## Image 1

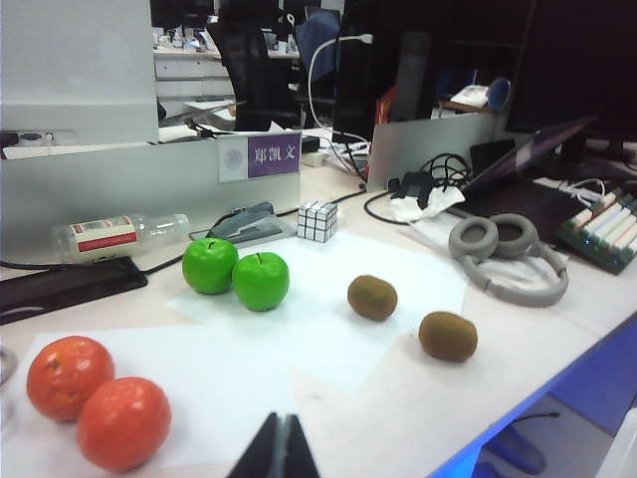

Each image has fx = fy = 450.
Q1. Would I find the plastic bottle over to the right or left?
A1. Left.

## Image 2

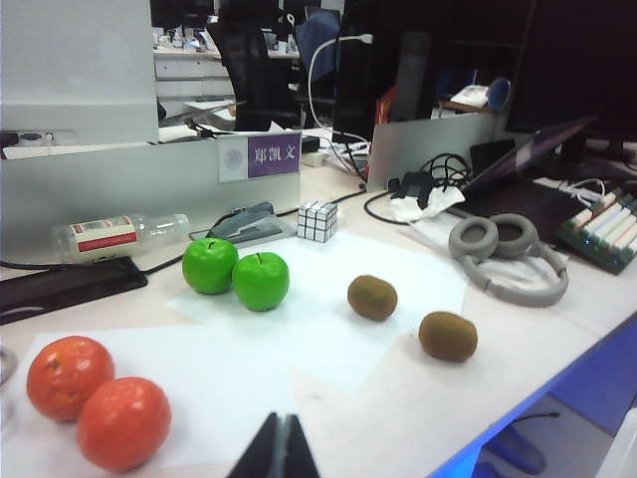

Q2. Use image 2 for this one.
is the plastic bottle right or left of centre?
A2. Left.

